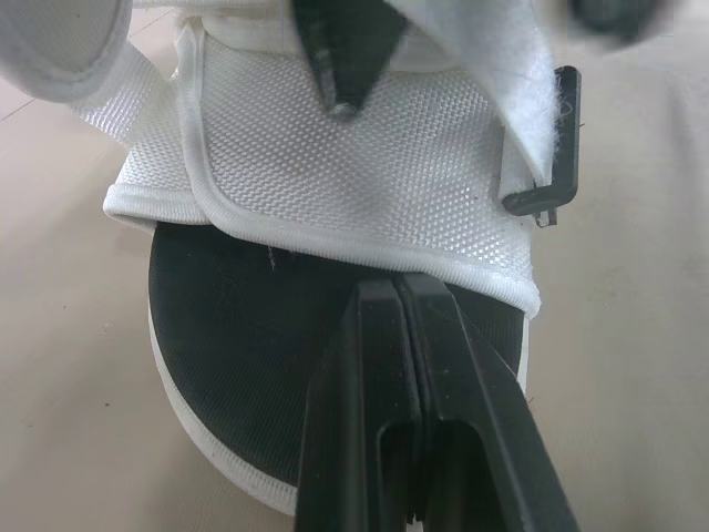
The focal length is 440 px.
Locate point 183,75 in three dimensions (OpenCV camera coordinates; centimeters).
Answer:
(-5.0, -5.5, 12.4)

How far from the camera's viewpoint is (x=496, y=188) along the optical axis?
103 millimetres

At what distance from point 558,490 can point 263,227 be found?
7.4 cm

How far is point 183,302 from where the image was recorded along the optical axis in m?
0.11

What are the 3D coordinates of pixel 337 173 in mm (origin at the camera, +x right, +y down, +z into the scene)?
(-4, -21, 99)

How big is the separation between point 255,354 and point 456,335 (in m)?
0.05

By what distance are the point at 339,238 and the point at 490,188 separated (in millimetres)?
38

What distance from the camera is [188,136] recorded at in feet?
0.38

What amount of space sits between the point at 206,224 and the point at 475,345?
0.251 feet

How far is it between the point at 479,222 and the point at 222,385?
6.8cm

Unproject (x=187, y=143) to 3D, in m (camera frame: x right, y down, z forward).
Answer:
(-0.045, -0.033, 0.116)

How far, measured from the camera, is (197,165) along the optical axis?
0.11 meters

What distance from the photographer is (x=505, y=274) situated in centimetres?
9.6

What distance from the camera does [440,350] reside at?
6.3 cm

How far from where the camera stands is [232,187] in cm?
10.1

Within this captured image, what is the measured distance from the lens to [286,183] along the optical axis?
10.0cm

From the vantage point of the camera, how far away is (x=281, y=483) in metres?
0.09

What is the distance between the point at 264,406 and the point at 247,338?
16 mm
